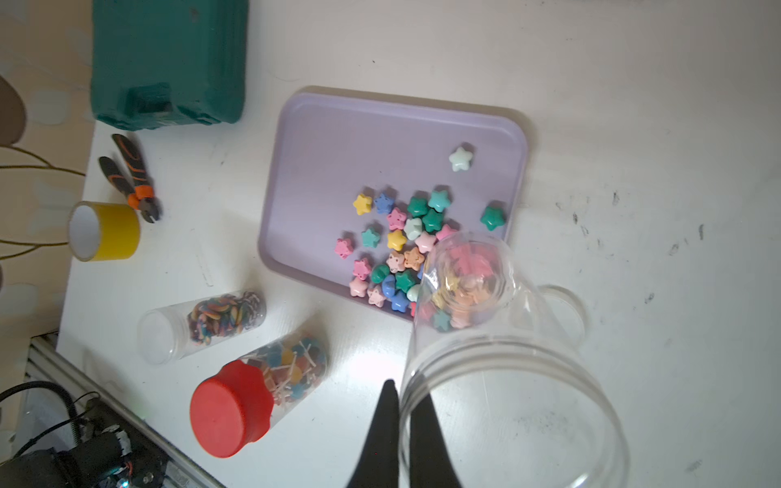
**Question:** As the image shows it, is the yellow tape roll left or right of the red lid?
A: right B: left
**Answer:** B

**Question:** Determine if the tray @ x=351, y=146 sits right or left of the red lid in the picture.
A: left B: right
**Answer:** B

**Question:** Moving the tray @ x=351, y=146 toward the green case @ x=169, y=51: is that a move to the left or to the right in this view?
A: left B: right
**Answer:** A

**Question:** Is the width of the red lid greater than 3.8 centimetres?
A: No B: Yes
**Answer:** B

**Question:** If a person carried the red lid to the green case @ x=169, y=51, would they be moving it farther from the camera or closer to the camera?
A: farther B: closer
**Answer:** A

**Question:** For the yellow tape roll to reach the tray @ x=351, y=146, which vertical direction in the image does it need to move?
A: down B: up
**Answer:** B

